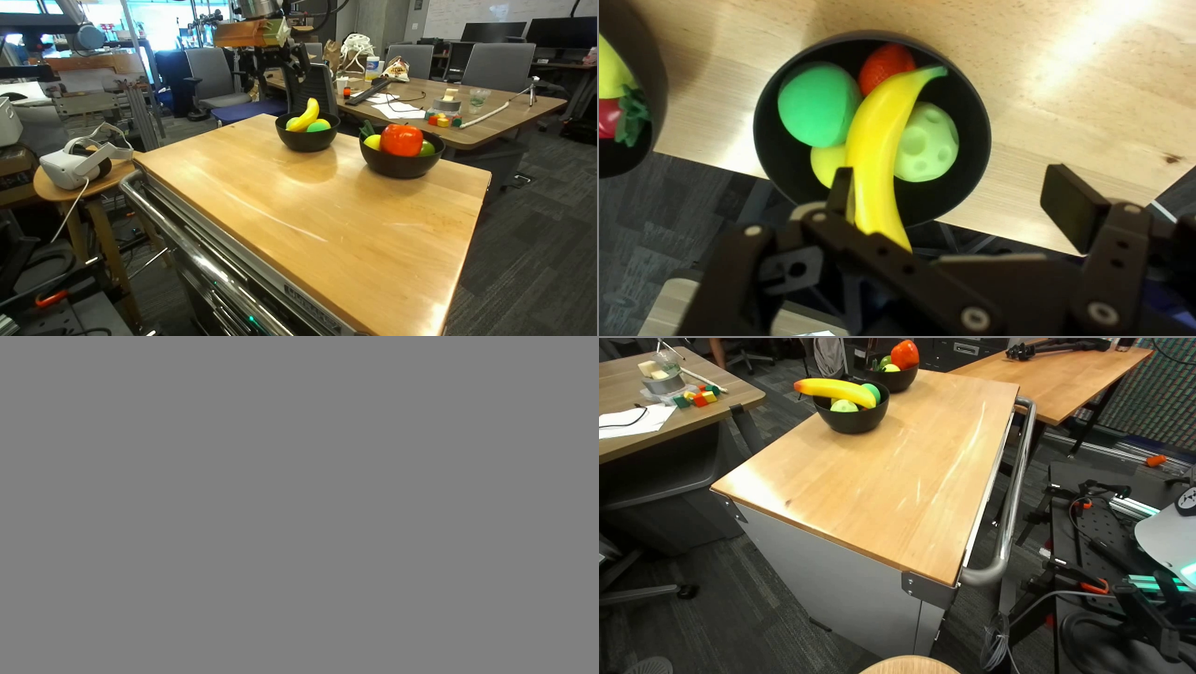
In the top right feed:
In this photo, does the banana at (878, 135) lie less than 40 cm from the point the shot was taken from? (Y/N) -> Y
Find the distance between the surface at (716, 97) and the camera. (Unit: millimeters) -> I'd say 302 mm.
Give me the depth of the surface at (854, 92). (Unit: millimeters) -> I'd say 241 mm.
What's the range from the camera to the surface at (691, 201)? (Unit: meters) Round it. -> Maybe 1.67 m.
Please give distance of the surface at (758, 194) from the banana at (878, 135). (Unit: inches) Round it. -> I get 48 in.
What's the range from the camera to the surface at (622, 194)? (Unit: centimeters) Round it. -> 166 cm, roughly.
